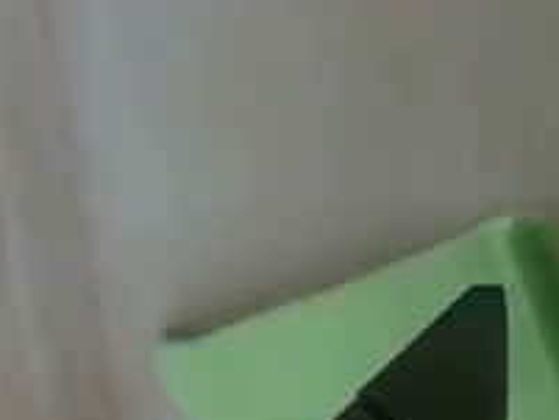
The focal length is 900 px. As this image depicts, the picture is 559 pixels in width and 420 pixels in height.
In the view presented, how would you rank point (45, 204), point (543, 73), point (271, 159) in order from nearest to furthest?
point (543, 73) → point (271, 159) → point (45, 204)

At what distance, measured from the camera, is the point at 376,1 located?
0.373 feet

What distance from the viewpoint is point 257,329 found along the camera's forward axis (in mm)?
143

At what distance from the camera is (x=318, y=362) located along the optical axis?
0.14 metres

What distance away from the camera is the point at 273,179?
132 millimetres

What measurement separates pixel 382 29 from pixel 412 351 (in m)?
0.05

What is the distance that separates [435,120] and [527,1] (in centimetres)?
2.0

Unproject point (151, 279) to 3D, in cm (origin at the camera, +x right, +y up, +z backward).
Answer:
(-1.9, -1.1, -14.9)

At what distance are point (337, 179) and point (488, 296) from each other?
0.03 meters

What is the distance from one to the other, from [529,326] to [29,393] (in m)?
0.09

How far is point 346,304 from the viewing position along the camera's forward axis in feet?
0.44

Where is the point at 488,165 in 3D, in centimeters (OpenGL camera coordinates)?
(2.8, 0.6, -11.6)

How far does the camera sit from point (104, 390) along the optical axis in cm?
16.4

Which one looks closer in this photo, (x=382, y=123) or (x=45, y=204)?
(x=382, y=123)

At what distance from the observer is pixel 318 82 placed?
0.12 meters

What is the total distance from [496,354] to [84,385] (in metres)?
0.10

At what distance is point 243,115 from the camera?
12.9 centimetres

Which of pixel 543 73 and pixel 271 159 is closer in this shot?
pixel 543 73

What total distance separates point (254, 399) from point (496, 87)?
2.57 inches

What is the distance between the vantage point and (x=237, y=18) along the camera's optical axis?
0.12 metres

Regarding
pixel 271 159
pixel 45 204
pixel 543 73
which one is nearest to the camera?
pixel 543 73

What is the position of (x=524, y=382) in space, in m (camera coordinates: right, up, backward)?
(0.033, -0.024, -0.120)

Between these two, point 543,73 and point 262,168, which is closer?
point 543,73
